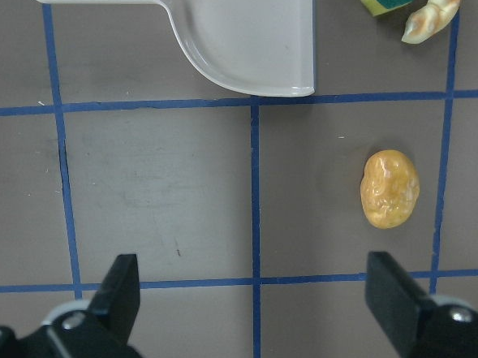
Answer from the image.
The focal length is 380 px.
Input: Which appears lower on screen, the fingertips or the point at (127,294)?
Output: the point at (127,294)
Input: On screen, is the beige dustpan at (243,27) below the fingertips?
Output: no
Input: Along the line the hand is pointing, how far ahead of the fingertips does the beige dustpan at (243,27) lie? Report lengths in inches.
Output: 12.6
